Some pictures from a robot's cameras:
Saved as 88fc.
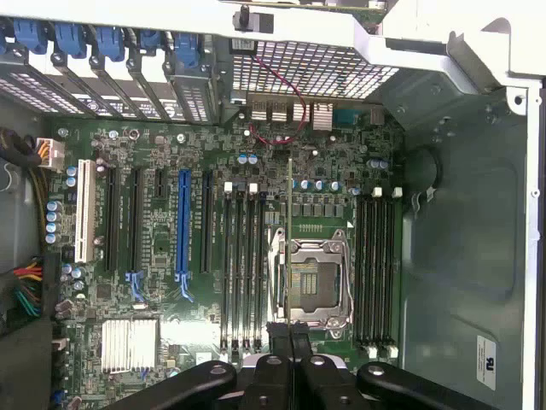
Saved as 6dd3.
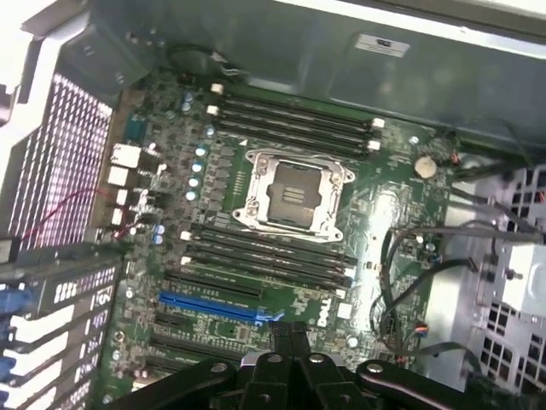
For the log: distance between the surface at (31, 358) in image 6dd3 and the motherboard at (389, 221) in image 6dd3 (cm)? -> around 29.4 centimeters
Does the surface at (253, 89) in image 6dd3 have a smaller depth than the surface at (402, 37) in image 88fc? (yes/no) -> no
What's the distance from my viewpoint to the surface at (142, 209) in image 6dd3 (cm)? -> around 31.4 centimeters
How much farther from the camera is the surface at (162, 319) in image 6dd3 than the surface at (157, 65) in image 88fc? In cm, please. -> 11.3 centimeters
